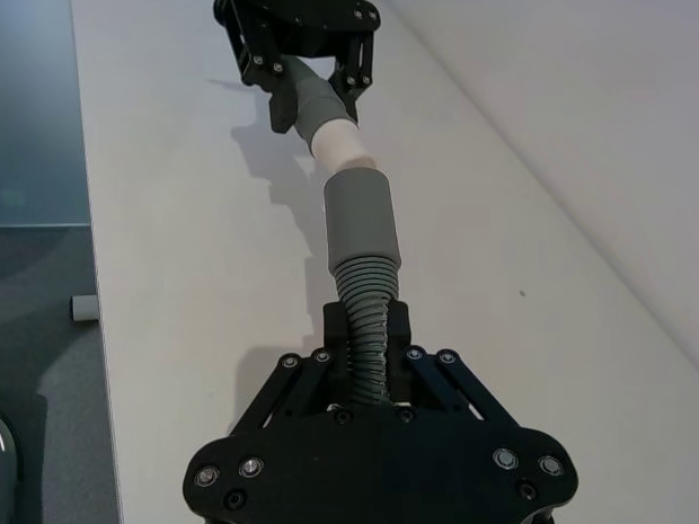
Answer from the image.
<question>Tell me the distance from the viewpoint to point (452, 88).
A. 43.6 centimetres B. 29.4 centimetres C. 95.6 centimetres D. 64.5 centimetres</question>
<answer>D. 64.5 centimetres</answer>
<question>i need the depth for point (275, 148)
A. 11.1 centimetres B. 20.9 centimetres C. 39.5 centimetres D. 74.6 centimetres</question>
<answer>C. 39.5 centimetres</answer>
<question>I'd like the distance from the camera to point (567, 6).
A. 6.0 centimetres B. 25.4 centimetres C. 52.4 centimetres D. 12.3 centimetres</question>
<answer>C. 52.4 centimetres</answer>
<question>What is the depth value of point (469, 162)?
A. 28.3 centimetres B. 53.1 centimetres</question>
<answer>B. 53.1 centimetres</answer>
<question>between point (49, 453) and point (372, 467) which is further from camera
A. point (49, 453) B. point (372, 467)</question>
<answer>A. point (49, 453)</answer>
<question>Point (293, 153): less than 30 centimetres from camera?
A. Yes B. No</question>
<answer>B. No</answer>
